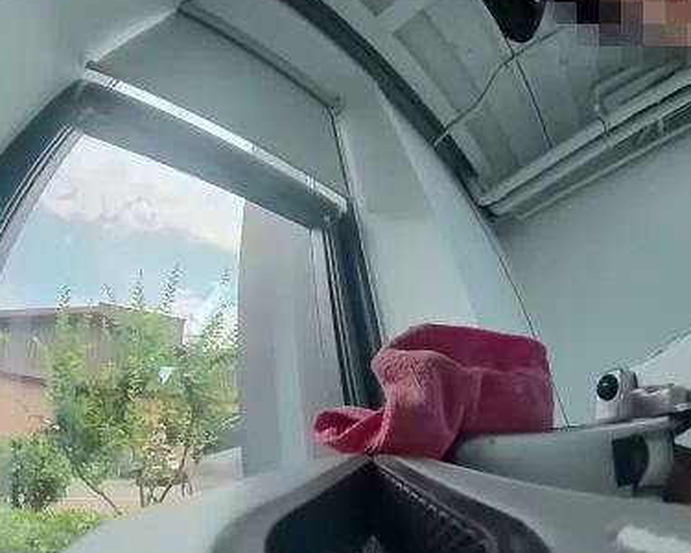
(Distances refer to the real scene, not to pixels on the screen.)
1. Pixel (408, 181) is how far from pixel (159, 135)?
61.0 cm
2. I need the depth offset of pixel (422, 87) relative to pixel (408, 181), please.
54.8 cm
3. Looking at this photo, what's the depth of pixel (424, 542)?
6.3 cm
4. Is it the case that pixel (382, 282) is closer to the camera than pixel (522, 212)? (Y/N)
Y
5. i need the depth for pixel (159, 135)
52.7 cm
